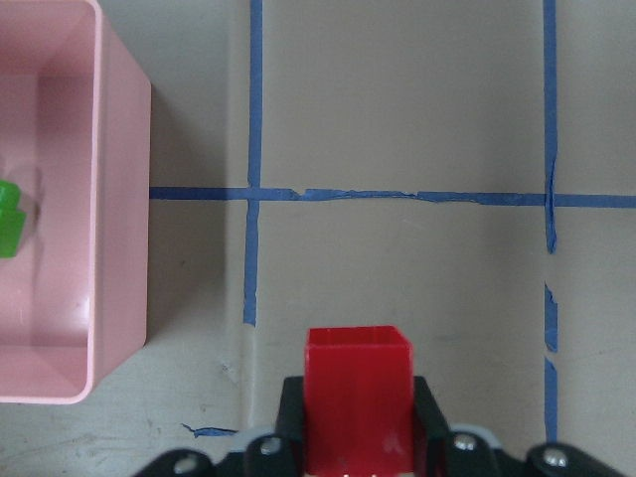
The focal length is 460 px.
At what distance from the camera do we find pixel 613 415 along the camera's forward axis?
0.36m

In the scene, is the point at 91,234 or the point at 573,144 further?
the point at 573,144

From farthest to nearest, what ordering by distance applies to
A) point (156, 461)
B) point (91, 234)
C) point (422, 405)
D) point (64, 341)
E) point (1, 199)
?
1. point (64, 341)
2. point (1, 199)
3. point (91, 234)
4. point (422, 405)
5. point (156, 461)

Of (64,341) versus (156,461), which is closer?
(156,461)

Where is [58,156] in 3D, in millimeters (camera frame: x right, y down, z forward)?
(-213, -63, 367)

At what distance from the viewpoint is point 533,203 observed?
0.36m

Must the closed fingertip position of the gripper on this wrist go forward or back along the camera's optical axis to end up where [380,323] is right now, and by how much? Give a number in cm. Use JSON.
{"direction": "forward", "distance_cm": 20.4}

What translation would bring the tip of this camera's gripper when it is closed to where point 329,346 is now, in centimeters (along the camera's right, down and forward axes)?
(-0.9, -2.7, -2.4)

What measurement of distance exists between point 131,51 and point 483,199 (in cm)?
30.6

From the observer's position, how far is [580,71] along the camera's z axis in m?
0.36

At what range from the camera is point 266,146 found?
367 mm

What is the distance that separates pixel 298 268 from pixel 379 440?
0.774 feet

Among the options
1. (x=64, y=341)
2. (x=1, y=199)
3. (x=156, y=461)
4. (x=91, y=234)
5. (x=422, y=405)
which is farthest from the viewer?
(x=64, y=341)

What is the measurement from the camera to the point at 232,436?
1.190ft

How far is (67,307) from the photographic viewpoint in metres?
0.37

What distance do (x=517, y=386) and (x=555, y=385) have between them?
3.0cm

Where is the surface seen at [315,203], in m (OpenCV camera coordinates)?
(-0.007, -0.026, 0.365)

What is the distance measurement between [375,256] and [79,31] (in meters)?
0.26

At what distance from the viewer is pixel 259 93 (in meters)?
0.37

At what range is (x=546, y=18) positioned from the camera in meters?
0.36

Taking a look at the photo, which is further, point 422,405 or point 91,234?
point 91,234

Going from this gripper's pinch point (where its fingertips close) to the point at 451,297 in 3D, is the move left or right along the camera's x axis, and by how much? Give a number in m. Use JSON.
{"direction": "right", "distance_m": 0.090}

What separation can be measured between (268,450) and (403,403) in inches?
1.74

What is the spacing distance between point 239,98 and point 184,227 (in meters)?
0.11

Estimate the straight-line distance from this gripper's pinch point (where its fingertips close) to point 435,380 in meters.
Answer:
0.22

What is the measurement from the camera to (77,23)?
28.8 centimetres

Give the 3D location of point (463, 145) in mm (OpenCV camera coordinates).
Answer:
(111, -71, 365)
